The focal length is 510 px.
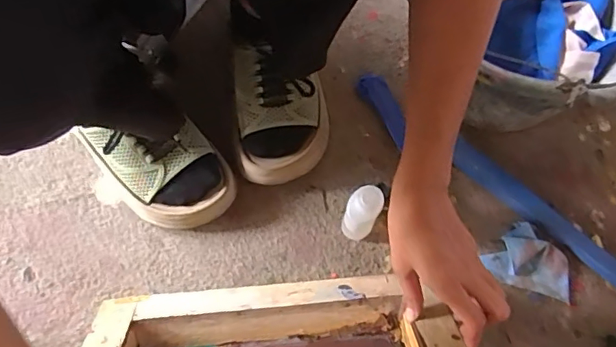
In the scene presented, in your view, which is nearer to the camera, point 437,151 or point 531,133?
point 437,151

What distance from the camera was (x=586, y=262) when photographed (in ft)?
1.750

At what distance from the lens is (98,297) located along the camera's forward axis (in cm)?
52.2

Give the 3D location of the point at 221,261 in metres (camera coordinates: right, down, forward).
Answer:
(-0.089, 0.092, 0.535)

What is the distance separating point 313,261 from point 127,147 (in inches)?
8.71

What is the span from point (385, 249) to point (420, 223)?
13.9 cm

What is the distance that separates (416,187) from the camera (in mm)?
405

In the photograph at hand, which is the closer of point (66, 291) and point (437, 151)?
point (437, 151)

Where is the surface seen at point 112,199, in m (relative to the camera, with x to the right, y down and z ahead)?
(-0.213, 0.029, 0.559)

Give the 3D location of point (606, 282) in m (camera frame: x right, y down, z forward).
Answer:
(0.306, 0.112, 0.527)

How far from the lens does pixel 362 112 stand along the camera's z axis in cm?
60.0

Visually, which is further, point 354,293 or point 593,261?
point 593,261

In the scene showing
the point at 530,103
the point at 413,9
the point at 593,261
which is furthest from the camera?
the point at 593,261

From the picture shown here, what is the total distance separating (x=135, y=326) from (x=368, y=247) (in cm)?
24.0

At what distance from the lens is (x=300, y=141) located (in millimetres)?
545

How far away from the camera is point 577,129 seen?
0.586 metres

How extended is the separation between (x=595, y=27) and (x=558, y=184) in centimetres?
16.9

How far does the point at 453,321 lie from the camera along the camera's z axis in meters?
0.437

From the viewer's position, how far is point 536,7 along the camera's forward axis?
0.550 metres

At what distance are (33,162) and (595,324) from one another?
24.37 inches

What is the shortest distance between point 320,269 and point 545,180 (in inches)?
10.36

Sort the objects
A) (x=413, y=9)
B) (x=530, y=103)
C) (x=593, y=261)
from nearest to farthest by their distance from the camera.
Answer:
(x=413, y=9) → (x=530, y=103) → (x=593, y=261)

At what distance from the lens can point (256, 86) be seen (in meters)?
0.529
